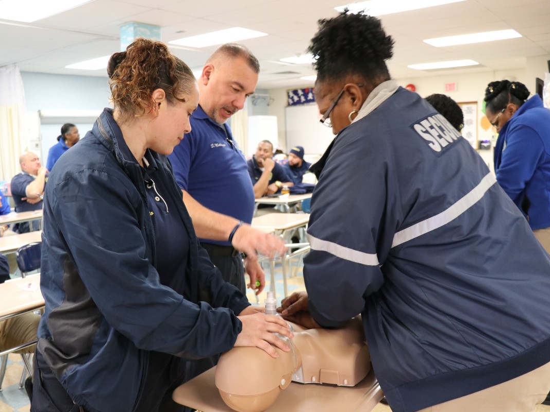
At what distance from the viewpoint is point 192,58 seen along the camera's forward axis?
9.28 m

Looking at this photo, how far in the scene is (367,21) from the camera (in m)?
1.38

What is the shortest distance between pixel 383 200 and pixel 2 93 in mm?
10161

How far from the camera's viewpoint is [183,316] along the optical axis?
3.68 feet

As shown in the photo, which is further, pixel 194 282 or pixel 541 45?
pixel 541 45

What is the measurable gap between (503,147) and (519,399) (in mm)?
2219

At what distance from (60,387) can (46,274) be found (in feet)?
0.94

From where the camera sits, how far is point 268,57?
30.6 ft

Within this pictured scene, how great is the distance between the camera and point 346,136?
1222mm

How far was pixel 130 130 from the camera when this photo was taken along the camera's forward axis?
1240mm

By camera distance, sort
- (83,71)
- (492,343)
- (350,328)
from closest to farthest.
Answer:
(492,343) < (350,328) < (83,71)

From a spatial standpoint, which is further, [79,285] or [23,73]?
[23,73]

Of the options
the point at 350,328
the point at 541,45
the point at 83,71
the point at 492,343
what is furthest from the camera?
the point at 83,71

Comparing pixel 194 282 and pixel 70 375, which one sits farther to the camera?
pixel 194 282

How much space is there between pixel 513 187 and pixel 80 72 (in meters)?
9.73

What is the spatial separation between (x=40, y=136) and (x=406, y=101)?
1046cm

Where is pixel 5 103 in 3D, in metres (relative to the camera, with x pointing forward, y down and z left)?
(9.46, -1.96, 5.13)

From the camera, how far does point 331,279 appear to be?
1167mm

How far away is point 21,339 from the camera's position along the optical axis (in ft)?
9.06

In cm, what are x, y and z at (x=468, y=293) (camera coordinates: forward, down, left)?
(112, 20, -43)

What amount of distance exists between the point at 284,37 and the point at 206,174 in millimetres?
5966

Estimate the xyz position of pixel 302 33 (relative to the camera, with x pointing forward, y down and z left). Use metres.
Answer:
(7.22, -2.51, -0.40)

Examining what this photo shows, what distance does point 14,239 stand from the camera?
4.27m
